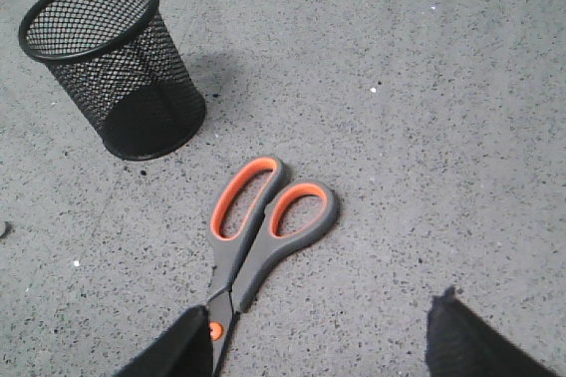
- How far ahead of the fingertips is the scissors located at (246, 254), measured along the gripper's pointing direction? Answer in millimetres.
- Roughly 163 millimetres.
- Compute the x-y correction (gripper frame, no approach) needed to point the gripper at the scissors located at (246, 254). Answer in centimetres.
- It's 4 centimetres left and 6 centimetres down in the gripper's frame.
